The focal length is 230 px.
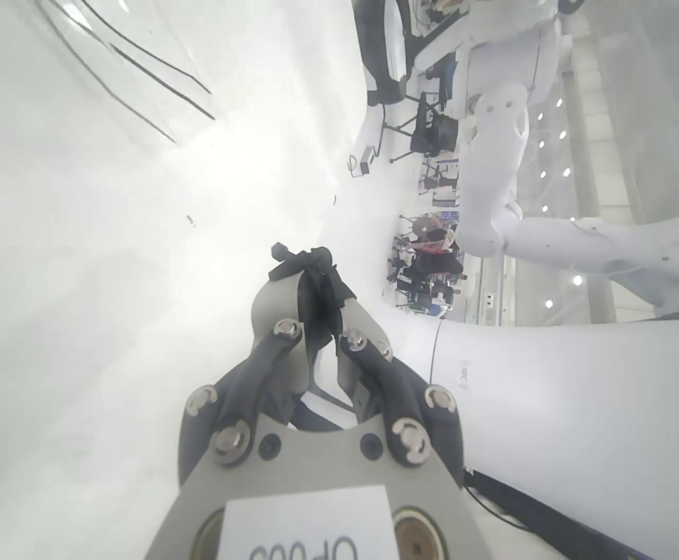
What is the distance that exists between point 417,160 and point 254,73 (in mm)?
5179

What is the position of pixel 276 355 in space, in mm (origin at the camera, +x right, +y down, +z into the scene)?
(-18, 27, 83)

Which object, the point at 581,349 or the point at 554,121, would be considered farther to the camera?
the point at 554,121

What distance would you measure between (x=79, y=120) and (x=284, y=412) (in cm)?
21.5

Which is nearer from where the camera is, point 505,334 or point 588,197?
point 505,334

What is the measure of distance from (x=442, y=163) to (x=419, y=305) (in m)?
2.98

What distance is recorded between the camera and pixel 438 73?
3893 mm

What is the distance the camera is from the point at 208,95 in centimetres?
22.1

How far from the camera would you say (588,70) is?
3.99 meters

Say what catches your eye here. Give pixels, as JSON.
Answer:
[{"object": "black zip tie", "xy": [322, 257]}]

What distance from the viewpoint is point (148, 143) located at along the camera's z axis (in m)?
0.18

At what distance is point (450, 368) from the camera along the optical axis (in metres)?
0.34

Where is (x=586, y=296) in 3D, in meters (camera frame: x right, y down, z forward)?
(4.511, 0.310, 4.112)

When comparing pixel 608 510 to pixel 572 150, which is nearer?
pixel 608 510

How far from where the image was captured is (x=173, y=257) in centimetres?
21.0

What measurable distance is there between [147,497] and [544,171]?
20.898 ft

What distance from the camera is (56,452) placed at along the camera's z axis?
0.526ft

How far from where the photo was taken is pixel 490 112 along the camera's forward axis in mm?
296
